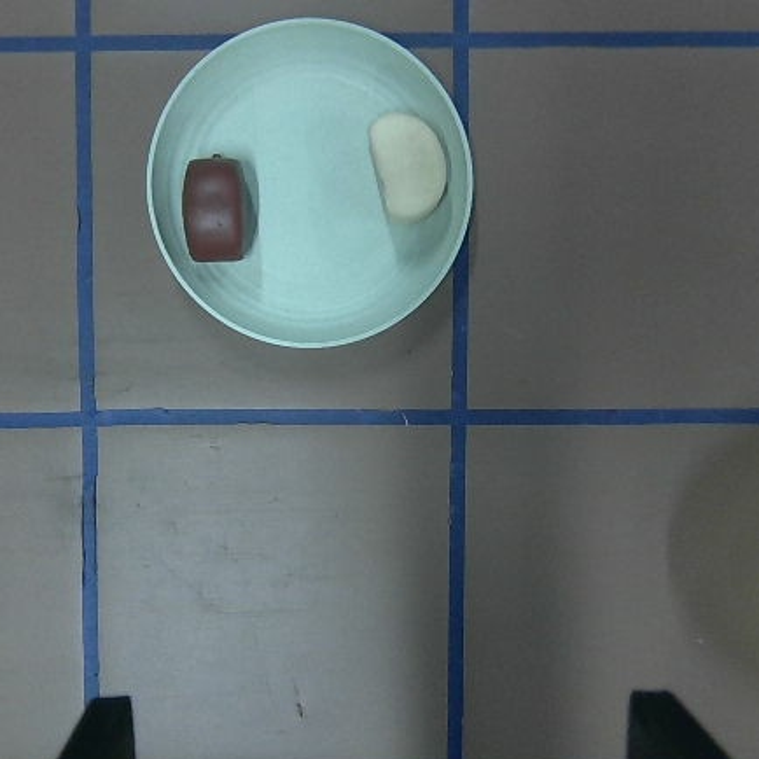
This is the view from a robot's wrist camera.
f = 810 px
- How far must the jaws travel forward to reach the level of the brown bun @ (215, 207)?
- Estimated 33.7 centimetres.
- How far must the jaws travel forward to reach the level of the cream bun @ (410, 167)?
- Estimated 33.6 centimetres.
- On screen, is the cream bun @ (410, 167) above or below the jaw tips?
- In the picture, the cream bun @ (410, 167) is above the jaw tips.
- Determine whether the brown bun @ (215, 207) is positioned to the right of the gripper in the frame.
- Nope.
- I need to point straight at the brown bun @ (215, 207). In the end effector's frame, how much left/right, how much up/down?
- Go 7.0 centimetres left and 15.1 centimetres up.
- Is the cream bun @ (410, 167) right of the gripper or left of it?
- Right, I think.
